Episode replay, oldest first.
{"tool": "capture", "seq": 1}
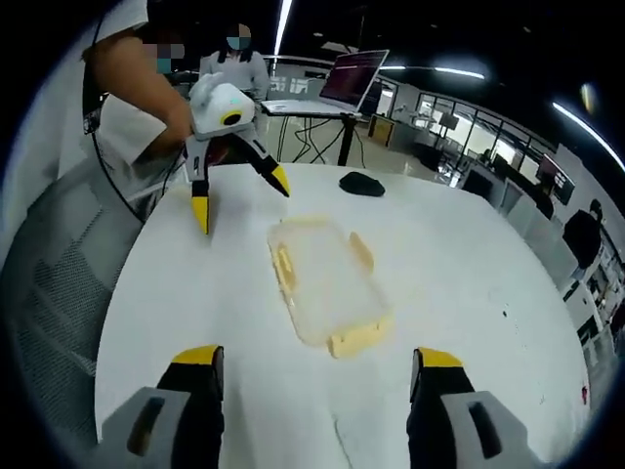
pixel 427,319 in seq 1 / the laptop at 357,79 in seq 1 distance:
65 cm
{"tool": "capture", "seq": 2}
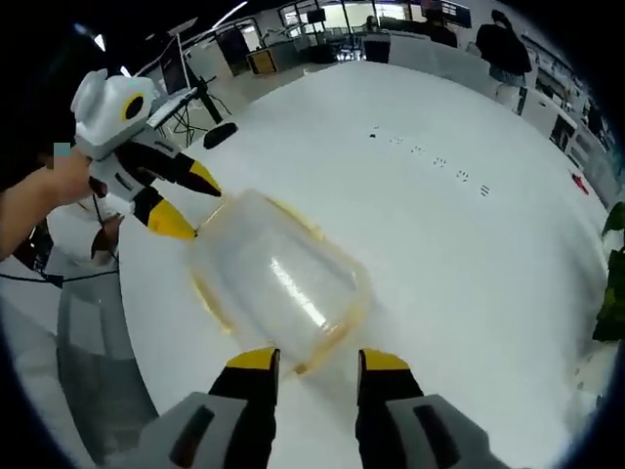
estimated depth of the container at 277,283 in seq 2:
23 cm
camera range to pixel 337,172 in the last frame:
29 cm
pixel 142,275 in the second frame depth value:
30 cm
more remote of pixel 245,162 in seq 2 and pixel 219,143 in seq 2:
pixel 219,143 in seq 2
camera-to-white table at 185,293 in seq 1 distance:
20 cm
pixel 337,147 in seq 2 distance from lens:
32 cm
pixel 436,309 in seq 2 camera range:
18 cm
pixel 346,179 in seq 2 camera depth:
28 cm
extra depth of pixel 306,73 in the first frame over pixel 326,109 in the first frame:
315 cm
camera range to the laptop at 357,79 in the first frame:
46 cm
